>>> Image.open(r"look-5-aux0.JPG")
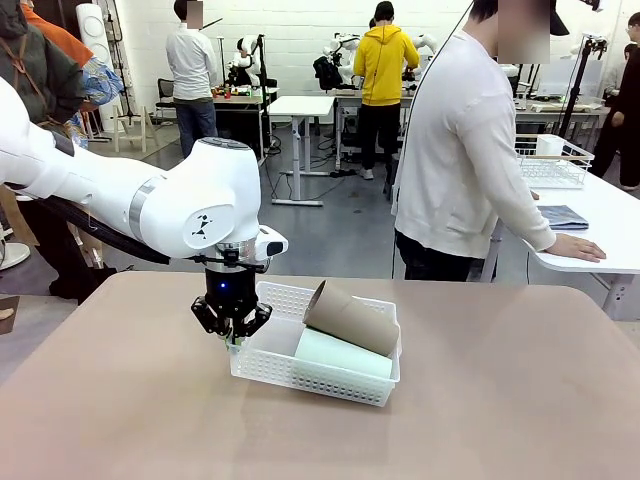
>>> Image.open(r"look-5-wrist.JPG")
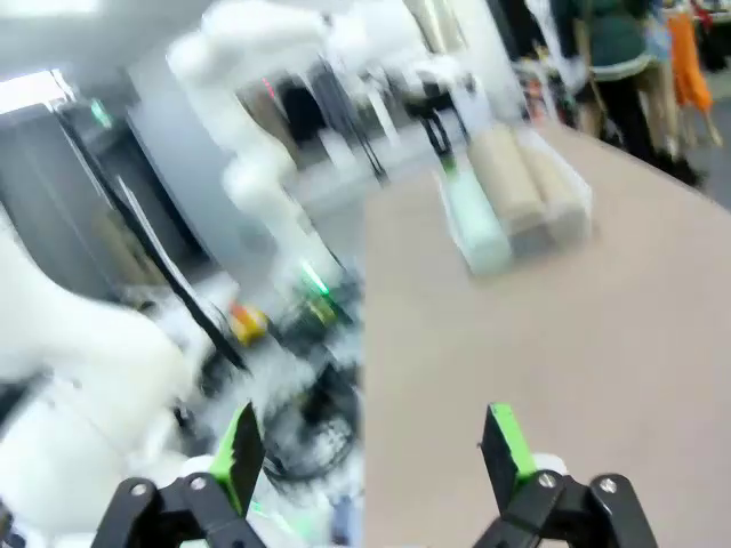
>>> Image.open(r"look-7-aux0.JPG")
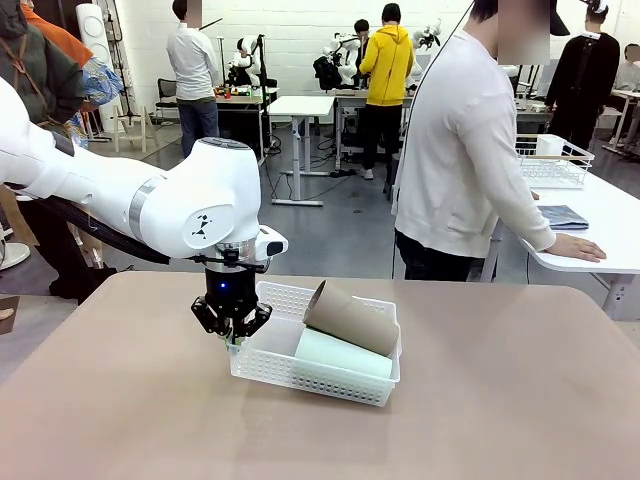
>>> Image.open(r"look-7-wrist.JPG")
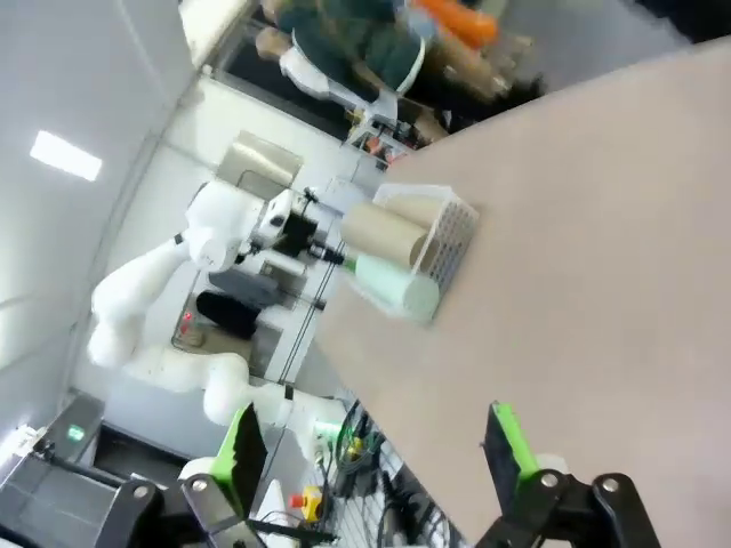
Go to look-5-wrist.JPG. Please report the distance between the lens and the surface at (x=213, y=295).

133.5 cm

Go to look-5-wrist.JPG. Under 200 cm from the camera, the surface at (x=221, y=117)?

yes

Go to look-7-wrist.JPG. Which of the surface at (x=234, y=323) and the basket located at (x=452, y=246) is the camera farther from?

the surface at (x=234, y=323)

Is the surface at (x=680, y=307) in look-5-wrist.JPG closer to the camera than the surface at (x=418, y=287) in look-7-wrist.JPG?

yes

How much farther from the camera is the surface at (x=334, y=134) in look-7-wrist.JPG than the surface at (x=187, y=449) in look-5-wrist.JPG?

358.1 cm

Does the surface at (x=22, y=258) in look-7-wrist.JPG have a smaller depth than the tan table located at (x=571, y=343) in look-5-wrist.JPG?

no

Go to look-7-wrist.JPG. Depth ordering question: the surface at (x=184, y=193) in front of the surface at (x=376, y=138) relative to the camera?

no

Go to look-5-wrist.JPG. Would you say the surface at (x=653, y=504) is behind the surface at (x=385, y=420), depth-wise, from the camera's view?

no

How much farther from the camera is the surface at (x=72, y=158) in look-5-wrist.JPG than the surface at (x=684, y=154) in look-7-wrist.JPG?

262.1 cm

